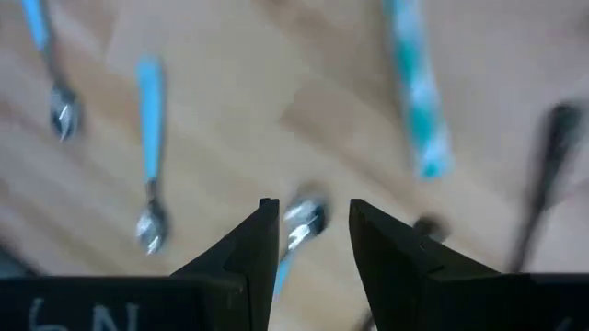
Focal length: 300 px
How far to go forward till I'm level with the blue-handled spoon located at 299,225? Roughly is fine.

About 9 centimeters

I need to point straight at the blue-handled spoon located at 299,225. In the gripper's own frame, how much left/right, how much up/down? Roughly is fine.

1 centimeter left, 6 centimeters down

